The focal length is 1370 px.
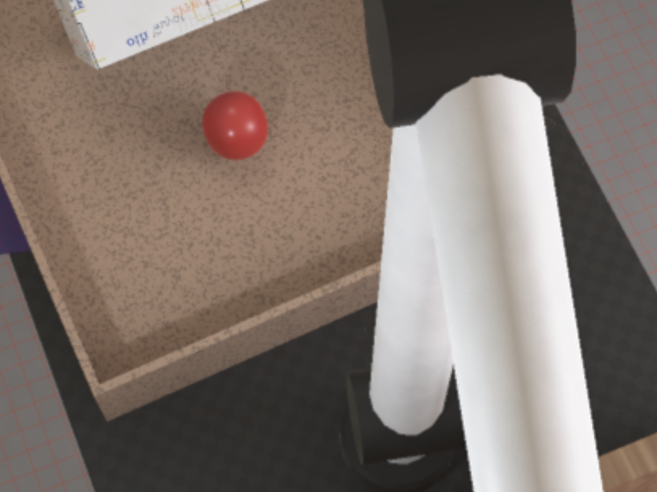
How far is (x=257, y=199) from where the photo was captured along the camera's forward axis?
1215 mm

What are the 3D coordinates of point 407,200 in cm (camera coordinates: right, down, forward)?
(4.1, -2.3, 71.0)

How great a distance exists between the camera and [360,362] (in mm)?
1162

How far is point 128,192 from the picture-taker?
1.215 m

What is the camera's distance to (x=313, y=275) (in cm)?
118.8

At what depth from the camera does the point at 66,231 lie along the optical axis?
1.200 metres

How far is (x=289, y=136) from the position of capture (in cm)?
123.9

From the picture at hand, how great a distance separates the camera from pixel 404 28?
575mm

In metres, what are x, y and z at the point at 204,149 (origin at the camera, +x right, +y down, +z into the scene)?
(-0.112, -0.087, 1.233)

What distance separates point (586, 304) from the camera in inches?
46.67

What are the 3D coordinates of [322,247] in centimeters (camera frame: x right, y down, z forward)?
(-0.6, 0.1, 119.8)

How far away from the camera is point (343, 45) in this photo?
4.184ft
